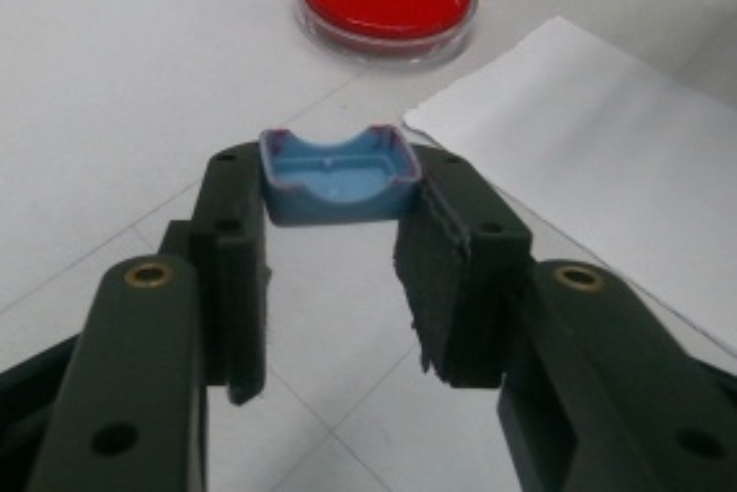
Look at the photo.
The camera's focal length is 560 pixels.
Longest visible extent of the small blue cap? Answer in inches. A rough figure will do. Digits only.

1

Looking at this photo, what's the depth of the small blue cap? Answer in inches. A rough figure will do. Digits only.

3

